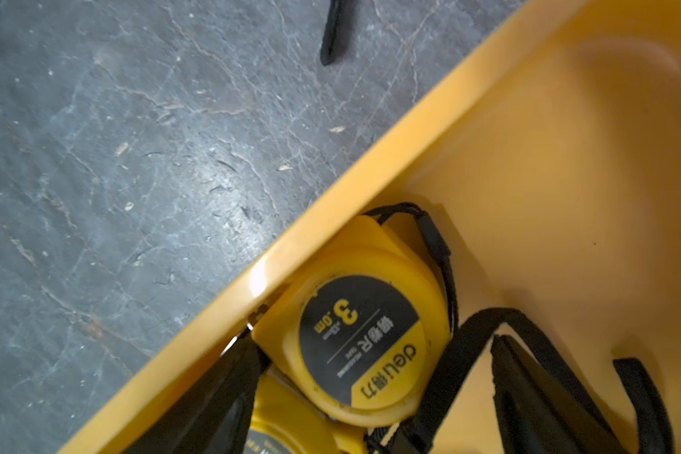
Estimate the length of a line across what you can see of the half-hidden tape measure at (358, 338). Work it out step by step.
True size ≈ 6.6 cm
Edges: (304, 393), (448, 249)
Apparent size = √((448 - 304)² + (393 - 249)²) = 204 px
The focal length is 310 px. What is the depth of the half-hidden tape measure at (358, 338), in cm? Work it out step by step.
Distance = focal length · true size / apparent size = 310 · 6.6 / 204 = 10.0 cm
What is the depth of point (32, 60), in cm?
11.9
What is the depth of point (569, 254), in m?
0.113
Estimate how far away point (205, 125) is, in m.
0.118
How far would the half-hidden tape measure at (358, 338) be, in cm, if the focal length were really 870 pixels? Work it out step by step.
Distance = focal length · true size / apparent size = 870 · 6.6 / 204 = 28.1 cm
